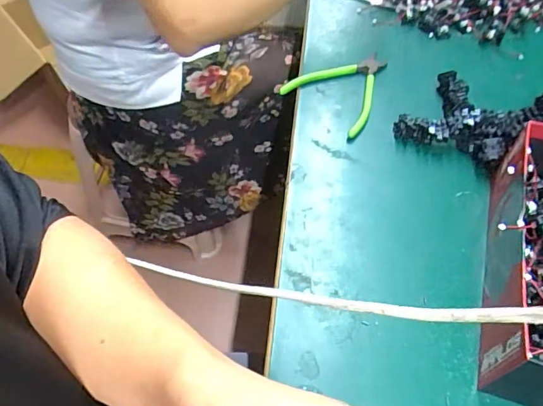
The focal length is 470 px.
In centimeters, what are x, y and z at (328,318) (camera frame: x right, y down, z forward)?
(5.1, 10.3, 42.2)

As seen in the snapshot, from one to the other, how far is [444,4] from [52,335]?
61.9 cm

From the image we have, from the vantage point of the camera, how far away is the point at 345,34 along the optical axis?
0.642 metres

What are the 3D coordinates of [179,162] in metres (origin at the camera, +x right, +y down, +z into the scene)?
(-0.187, -0.081, 0.951)

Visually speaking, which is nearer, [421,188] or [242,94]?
[421,188]

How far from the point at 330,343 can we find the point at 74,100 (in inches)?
27.11

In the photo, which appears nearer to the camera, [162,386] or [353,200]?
[162,386]

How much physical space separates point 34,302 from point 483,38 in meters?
0.615

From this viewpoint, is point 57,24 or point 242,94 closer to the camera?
point 57,24

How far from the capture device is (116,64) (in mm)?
758

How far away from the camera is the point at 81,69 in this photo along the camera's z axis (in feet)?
2.516

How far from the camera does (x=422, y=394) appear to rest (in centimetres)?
38.8

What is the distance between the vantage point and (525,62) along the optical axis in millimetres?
617

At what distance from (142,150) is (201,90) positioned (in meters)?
0.202

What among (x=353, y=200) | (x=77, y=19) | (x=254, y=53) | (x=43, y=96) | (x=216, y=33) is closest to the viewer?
(x=353, y=200)

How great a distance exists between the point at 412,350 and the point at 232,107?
1.858 feet

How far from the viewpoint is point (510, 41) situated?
623 mm

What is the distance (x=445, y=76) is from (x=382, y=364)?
35.9 centimetres

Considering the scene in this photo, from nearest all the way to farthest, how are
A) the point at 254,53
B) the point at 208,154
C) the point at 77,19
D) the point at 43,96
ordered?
the point at 77,19 → the point at 254,53 → the point at 208,154 → the point at 43,96

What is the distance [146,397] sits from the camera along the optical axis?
27.0cm

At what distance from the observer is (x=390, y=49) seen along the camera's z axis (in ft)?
2.038

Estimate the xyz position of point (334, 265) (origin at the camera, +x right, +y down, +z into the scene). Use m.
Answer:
(0.061, 0.060, 0.456)

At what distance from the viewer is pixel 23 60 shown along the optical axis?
1389 millimetres
